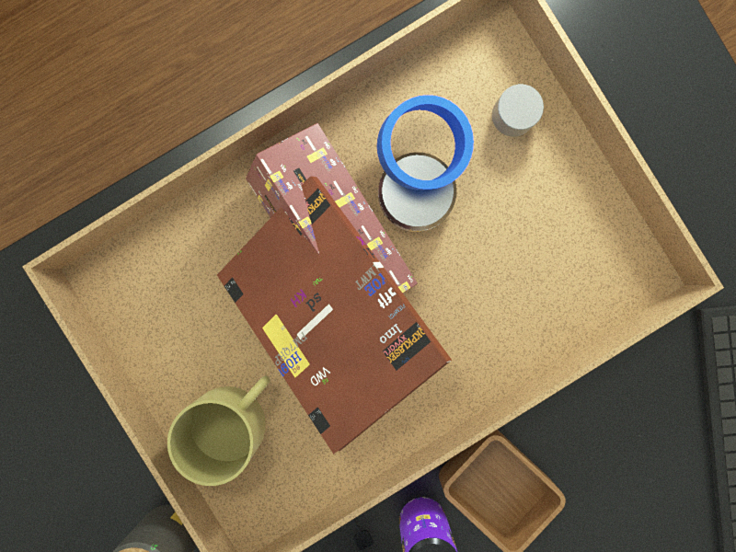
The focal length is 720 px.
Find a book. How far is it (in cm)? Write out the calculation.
Position in the image: (331, 319)
Edges: (261, 228), (392, 407)
Size in pixels = sqrt((392 - 261)**2 + (407 - 228)**2) = 222 px
Physical size ~ 22.8 cm
Depth = focal length * physical size / size in pixels = 720 * 22.8 / 222 = 73.9 cm
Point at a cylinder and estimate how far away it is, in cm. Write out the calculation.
Position in the image: (517, 110)
Edges: (497, 129), (536, 91)
Size in pixels = sqrt((536 - 497)**2 + (129 - 91)**2) = 54 px
Physical size ~ 5.6 cm
Depth = focal length * physical size / size in pixels = 720 * 5.6 / 54 = 74.7 cm
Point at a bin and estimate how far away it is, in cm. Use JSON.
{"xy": [501, 491], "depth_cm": 81.2}
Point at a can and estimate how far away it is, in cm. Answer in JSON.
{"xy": [417, 202], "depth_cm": 77.7}
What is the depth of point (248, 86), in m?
1.580
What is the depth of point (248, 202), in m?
0.812
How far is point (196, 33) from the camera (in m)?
1.580
